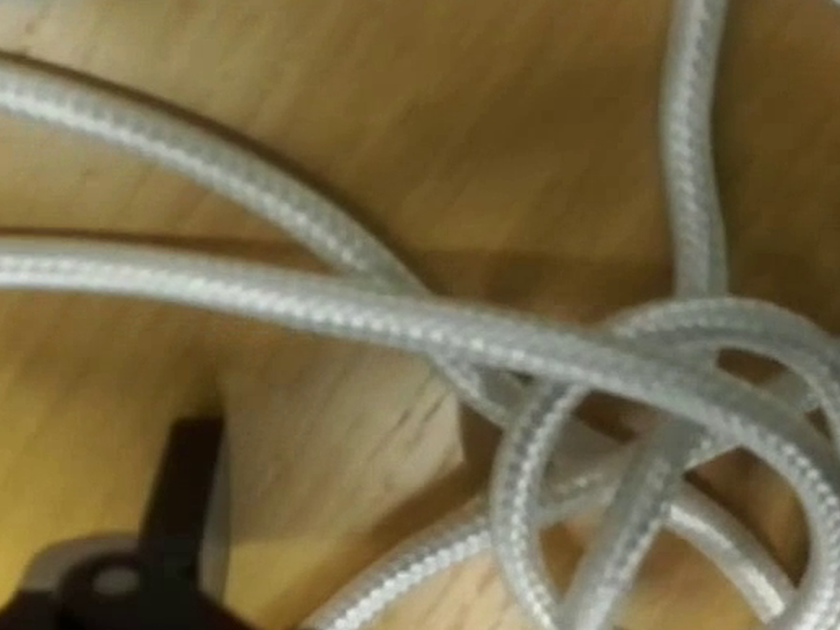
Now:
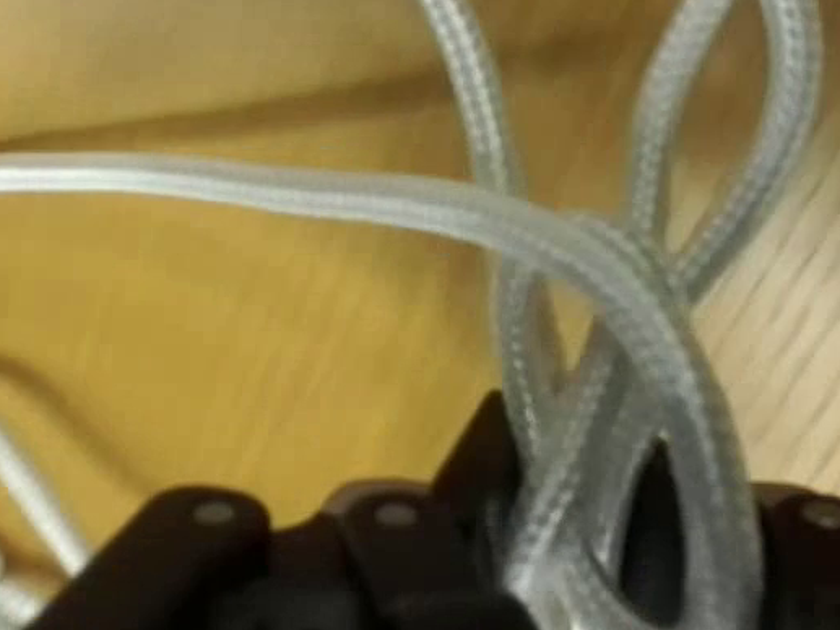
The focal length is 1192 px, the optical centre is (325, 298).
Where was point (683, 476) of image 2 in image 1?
on the gripper
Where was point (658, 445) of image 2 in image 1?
on the gripper
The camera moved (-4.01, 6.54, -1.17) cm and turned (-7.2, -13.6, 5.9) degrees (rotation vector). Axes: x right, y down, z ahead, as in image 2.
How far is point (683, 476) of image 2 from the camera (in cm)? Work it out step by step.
Same point in image 1: it moves with the camera, so can't triangulate
Depth by eye ≈ 12.2 cm
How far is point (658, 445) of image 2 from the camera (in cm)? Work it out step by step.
Same point in image 1: it moves with the camera, so can't triangulate
Depth by eye ≈ 13.7 cm
